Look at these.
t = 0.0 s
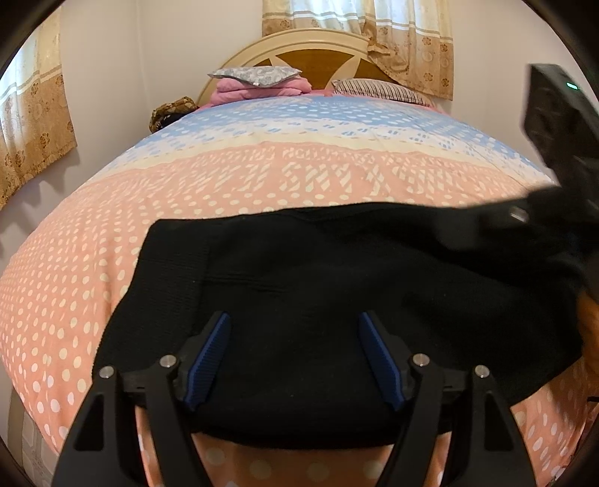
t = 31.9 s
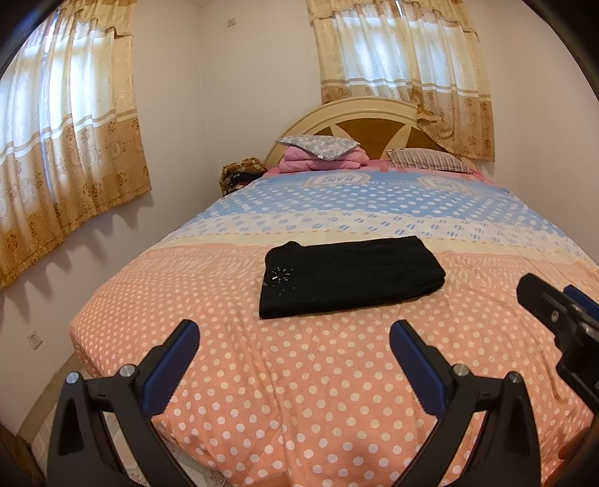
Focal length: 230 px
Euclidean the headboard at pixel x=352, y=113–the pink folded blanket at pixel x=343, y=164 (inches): 23.6
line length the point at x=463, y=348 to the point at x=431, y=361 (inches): 8.8
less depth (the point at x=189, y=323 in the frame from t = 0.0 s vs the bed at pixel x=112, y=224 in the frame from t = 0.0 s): point at x=189, y=323 in the frame from t = 0.0 s
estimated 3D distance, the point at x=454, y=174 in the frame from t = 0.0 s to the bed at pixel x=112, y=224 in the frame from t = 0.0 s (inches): 18.0
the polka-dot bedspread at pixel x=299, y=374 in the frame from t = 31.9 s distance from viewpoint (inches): 9.2
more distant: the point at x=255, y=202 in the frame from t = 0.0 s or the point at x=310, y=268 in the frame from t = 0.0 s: point at x=255, y=202 in the frame from t = 0.0 s
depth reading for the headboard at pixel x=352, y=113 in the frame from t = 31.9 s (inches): 59.1
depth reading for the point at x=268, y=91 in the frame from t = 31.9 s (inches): 63.0
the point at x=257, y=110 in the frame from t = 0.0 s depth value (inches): 26.7
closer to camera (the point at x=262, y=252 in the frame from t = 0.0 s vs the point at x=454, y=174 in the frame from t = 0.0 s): point at x=262, y=252 in the frame from t = 0.0 s
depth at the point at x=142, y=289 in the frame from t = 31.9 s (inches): 16.4
